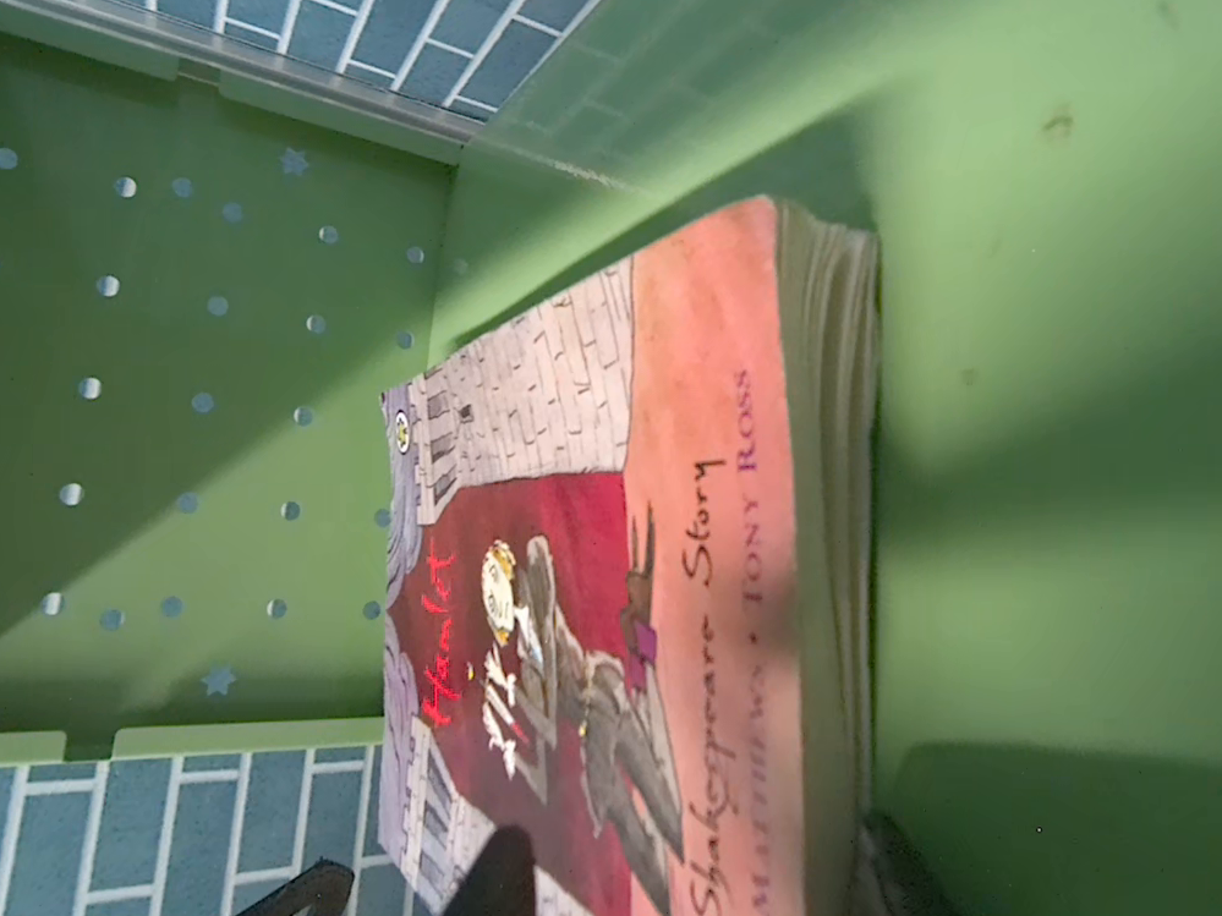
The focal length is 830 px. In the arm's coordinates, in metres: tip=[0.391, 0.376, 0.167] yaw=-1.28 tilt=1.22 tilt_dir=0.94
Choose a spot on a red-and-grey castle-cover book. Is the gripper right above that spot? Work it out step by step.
Red-and-grey castle-cover book: at (579, 637)
Going straight down, the gripper lands at: (723, 858)
Error right in the picture ~ -0.041 m
Error up in the picture ~ 0.028 m
Picture right, in the arm's axes = (cos(yaw), sin(yaw)) = (cos(-1.28), sin(-1.28)) = (0.287, -0.958)
Picture up, in the arm's axes = (-sin(yaw), cos(yaw)) = (0.958, 0.287)
Move = error right * picture right + error up * picture up = -0.041 * (0.287, -0.958) + 0.028 * (0.958, 0.287) = (0.015, 0.047) m
Target = tip + move = (0.391, 0.376) + (0.015, 0.047) = (0.406, 0.423) m
Length of the move = sqrt(0.015**2 + 0.047**2) = 0.049 m
Lined up (within 0.02 m)? 0.049 >= 0.02, so no
